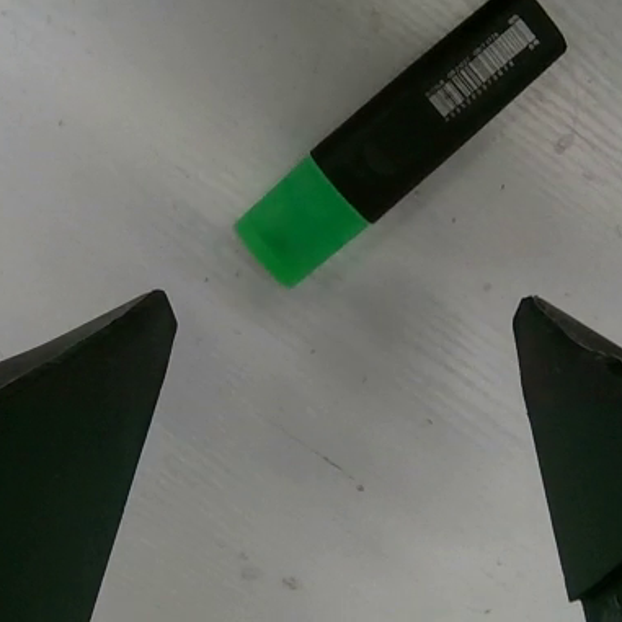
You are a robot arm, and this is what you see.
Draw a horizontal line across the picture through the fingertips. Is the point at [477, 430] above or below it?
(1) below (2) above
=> 1
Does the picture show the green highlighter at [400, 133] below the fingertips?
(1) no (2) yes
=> 1
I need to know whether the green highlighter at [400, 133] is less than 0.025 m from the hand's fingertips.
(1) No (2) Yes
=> 1
